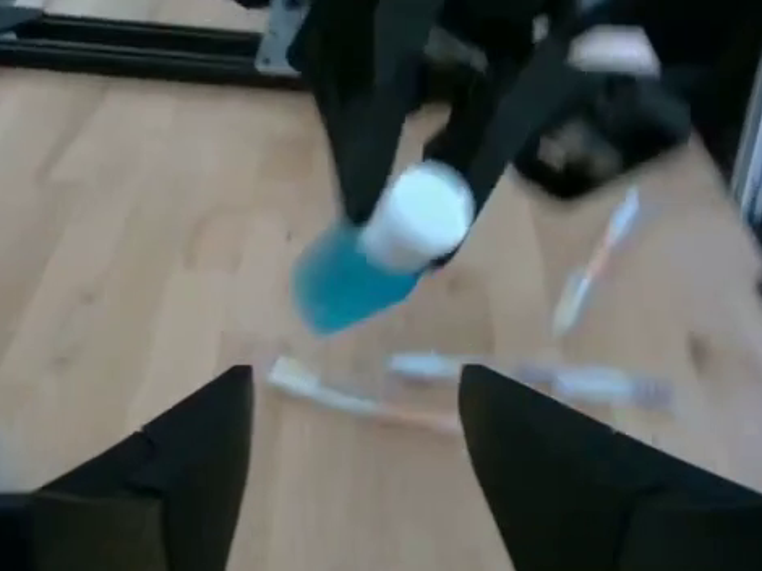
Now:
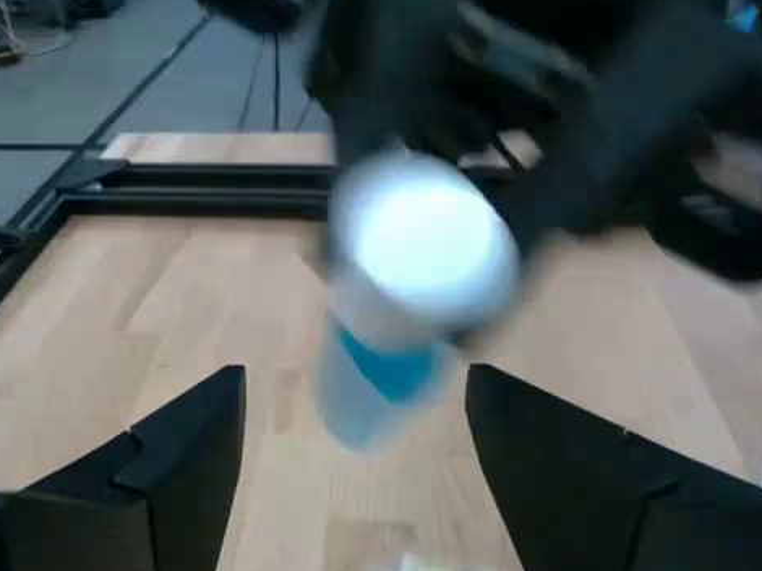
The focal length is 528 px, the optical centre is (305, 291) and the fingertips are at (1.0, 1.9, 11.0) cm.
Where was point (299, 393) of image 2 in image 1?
[204, 238]
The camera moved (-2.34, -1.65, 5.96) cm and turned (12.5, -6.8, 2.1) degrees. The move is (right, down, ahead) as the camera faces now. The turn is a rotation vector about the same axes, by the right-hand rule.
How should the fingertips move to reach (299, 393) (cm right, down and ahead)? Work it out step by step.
Same point in image 1: (204, 238)
Lens distortion: small
Corrected for the turn = (204, 238) rotated by (-12.5, 6.8, -2.1) degrees = (268, 356)
Parallax in y = 356 - 393 = -37 px
Pixels from centre = 356 - 291 = 65 px
Depth = (focal length × move down - pixels from centre × move ahead) / parallax = (528 × (-1.65) - 65 × 5.96) / (-37) = (-871.2 - 387.4) / (-37) = -1258.6 / (-37) = 34.0 cm
Right of the camera = (x - centre x) × depth / focal length = (299 - 305) × 34.0 / 528 = -0.4 cm
Down from the camera = (y - centre y) × depth / focal length = (393 - 291) × 34.0 / 528 = 6.6 cm
From the fingertips = (right, down, depth) - fingertips = (-0.4, 6.6, 34.0) - (1.0, 1.9, 11.0) = (-1.4, 4.7, 23.0) cm
If I closed now, would that point be between the fingertips? no
